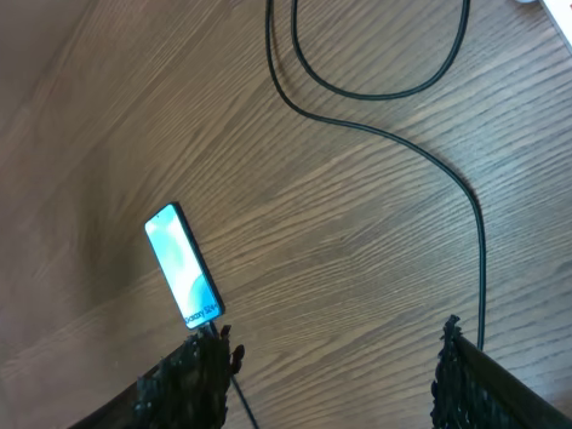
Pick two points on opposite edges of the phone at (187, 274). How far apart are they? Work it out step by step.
Actual span: about 15.8 cm
Edges: (158, 211), (208, 321)
Span in the image = sqrt((208 - 158)^2 + (321 - 211)^2) = 121 px
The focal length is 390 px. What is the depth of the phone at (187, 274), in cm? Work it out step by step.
Distance = focal length * actual span / span in the image = 390 * 15.8 / 121 = 50.9 cm
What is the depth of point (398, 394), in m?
0.390
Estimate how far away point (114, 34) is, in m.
0.535
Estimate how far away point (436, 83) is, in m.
0.334
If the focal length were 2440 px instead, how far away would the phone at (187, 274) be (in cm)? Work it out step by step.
Distance = focal length * actual span / span in the image = 2440 * 15.8 / 121 = 318.6 cm
